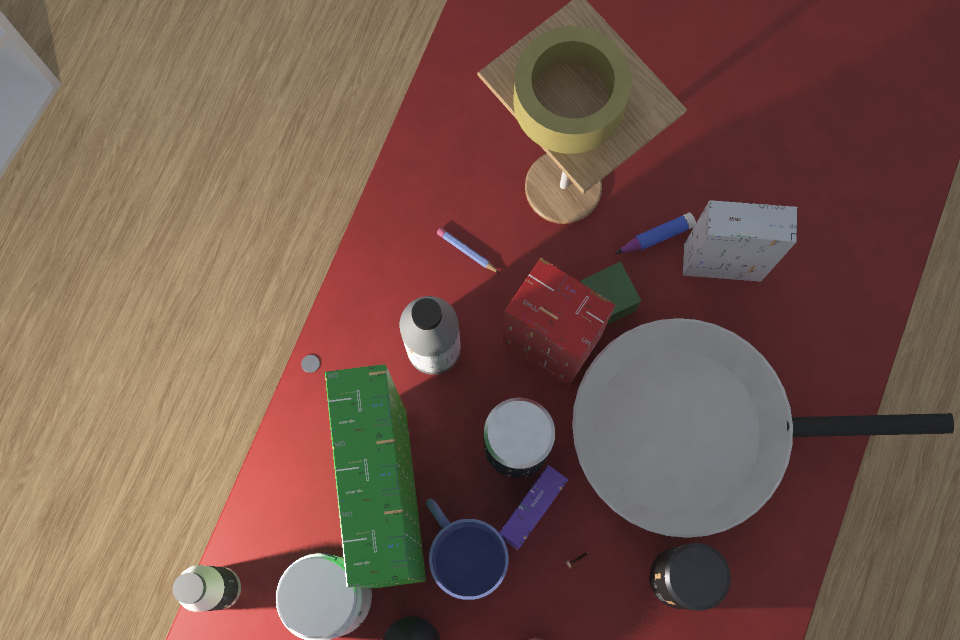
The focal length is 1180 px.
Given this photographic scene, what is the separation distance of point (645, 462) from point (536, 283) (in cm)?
26.2

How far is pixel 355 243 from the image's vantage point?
1378 mm

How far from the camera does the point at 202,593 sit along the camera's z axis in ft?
3.778

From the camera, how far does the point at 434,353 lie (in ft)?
4.019

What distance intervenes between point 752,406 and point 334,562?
0.501 meters

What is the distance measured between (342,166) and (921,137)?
106.8cm

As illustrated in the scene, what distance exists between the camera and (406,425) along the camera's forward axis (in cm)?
129.6

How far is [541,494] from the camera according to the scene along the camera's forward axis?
124.5 centimetres

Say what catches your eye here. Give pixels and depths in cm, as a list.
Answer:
- bottle [431, 334]: 119.8 cm
- mug [467, 556]: 129.3 cm

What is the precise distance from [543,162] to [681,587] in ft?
1.699

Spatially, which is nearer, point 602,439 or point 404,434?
point 404,434

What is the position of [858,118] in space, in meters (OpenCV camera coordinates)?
(0.453, -0.241, 1.410)

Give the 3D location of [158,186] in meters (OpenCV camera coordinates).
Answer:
(-0.581, -0.241, 2.129)

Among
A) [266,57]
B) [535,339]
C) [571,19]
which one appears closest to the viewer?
[571,19]

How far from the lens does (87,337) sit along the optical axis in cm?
206.7

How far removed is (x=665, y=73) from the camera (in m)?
1.424

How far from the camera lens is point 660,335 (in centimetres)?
132.5

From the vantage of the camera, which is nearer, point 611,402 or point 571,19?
point 571,19
